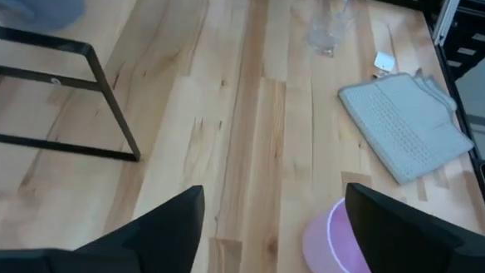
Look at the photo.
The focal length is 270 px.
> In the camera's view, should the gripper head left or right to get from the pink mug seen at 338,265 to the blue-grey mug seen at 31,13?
left
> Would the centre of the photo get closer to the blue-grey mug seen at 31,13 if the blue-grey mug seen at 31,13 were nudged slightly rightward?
yes
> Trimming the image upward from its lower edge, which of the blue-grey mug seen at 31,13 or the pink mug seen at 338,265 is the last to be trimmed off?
the blue-grey mug
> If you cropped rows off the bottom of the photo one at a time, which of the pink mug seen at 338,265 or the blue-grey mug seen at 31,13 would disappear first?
the pink mug
